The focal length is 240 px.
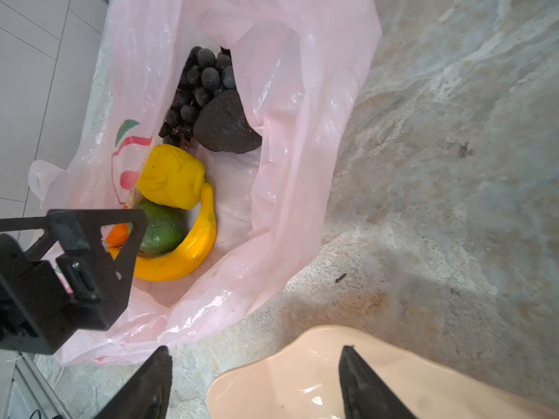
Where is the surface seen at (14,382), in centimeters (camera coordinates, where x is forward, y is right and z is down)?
(41.9, -57.1, 34.6)

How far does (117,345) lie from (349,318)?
0.646ft

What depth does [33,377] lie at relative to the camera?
1.270 ft

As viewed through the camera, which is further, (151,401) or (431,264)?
(431,264)

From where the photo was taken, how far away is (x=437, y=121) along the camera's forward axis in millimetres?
192

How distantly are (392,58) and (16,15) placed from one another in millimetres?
615

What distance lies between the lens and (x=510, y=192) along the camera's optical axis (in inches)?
6.67

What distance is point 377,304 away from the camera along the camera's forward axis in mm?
187

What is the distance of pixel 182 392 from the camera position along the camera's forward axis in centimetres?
24.6

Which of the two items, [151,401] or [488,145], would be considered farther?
[488,145]

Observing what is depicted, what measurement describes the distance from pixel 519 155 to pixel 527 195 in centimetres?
2.4

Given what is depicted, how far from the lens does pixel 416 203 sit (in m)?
0.189

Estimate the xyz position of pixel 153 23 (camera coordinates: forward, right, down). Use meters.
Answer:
(0.156, -0.084, -0.115)

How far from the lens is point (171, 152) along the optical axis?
23.7 centimetres

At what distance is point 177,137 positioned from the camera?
275 millimetres

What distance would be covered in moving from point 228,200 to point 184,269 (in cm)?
8.5

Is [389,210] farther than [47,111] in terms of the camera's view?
No

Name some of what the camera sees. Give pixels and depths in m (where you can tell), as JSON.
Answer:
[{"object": "green ball", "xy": [161, 229], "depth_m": 0.242}, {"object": "scalloped peach dish", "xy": [292, 384]}, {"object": "banana", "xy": [193, 250], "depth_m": 0.241}]
